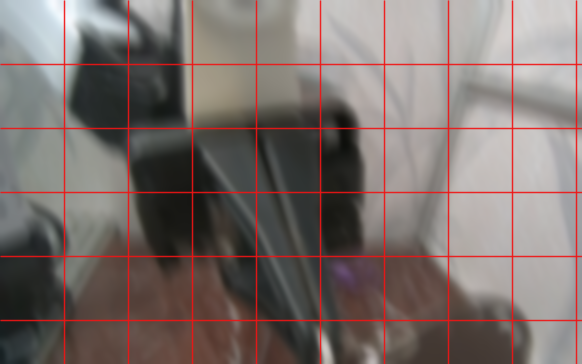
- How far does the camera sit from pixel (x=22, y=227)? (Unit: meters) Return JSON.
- {"value_m": 0.411}
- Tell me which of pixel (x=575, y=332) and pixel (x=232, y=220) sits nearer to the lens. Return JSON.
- {"value": "pixel (x=232, y=220)"}
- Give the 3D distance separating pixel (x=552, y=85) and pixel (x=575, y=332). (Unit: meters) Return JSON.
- {"value_m": 0.387}
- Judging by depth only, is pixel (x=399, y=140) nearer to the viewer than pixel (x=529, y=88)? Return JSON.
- {"value": false}
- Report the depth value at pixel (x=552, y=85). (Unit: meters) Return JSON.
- {"value_m": 0.583}
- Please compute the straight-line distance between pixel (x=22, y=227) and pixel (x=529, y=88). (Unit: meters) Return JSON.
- {"value_m": 0.769}
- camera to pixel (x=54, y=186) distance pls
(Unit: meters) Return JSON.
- {"value_m": 0.732}
